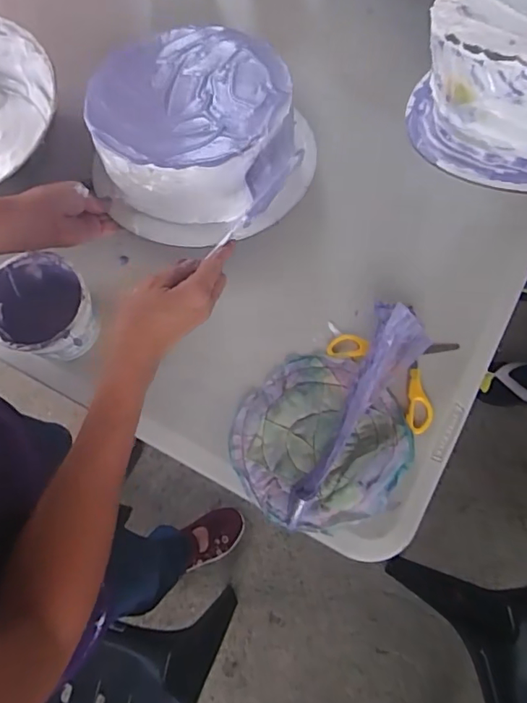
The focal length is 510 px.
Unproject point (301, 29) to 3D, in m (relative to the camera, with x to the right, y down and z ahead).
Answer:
(0.048, -0.399, 0.637)

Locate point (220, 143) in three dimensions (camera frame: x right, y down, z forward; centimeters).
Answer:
(-3.9, -18.8, 46.5)

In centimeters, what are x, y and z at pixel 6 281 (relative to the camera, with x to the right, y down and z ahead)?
(-23.6, -6.4, 47.2)

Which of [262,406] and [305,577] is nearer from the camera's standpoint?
[262,406]

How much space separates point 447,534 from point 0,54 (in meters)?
1.133

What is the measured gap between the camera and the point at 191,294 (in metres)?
0.401

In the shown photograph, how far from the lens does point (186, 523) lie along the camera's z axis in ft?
3.640

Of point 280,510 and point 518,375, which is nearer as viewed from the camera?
point 280,510

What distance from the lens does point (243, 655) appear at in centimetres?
105.3

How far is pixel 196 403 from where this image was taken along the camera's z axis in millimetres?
511

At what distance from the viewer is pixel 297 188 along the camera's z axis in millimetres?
529

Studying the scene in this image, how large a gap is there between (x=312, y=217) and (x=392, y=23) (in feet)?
0.889

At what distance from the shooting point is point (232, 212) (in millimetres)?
513

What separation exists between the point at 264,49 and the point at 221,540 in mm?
918

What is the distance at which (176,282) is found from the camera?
405 millimetres

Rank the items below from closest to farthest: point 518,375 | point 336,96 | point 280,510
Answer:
1. point 280,510
2. point 336,96
3. point 518,375

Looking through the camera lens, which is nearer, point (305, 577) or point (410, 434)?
point (410, 434)

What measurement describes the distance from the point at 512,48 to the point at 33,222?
0.398 m

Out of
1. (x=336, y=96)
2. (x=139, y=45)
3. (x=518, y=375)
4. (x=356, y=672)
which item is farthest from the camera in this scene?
(x=518, y=375)

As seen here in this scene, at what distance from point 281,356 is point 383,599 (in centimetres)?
79.4

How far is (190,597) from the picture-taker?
1080 mm

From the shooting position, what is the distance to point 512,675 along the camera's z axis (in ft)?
2.342

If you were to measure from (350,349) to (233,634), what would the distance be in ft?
2.603
